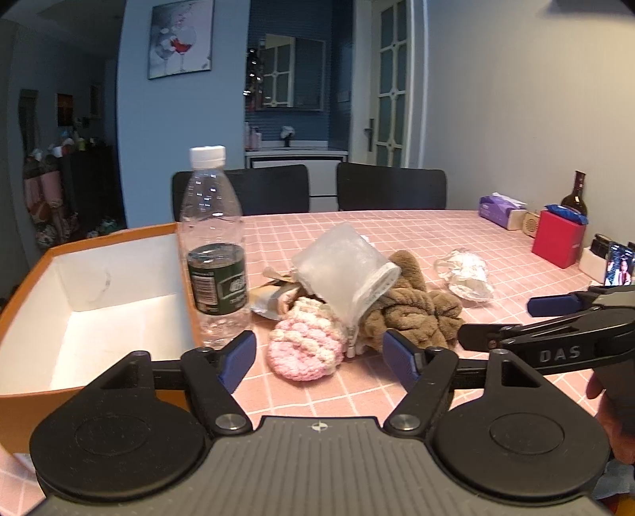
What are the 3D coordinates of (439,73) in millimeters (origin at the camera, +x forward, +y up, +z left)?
(1110, 896, -537)

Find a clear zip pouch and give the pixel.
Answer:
(341, 270)

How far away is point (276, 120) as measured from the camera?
2.33 metres

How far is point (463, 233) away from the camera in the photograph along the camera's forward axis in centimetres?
76.3

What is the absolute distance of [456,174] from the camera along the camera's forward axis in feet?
3.83

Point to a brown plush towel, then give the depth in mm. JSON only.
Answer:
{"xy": [413, 314], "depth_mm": 322}

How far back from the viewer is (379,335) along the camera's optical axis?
11.84 inches

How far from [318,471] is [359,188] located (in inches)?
37.32

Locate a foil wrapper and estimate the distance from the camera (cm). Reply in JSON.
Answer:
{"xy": [270, 298], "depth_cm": 38.8}

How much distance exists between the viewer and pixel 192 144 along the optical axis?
5.637ft

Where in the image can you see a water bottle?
(214, 246)

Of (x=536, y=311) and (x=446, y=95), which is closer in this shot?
(x=536, y=311)

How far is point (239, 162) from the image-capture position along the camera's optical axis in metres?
1.88

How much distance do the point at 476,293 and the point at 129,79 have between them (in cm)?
219.3

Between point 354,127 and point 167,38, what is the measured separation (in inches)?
59.57

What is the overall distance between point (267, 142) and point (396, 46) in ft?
4.44

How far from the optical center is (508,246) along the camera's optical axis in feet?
2.29

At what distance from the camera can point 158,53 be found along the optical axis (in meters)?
1.33

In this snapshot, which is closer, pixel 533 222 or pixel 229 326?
pixel 229 326

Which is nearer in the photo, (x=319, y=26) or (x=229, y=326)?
(x=229, y=326)

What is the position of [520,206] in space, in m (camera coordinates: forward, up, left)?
(0.814, 0.190, -0.648)
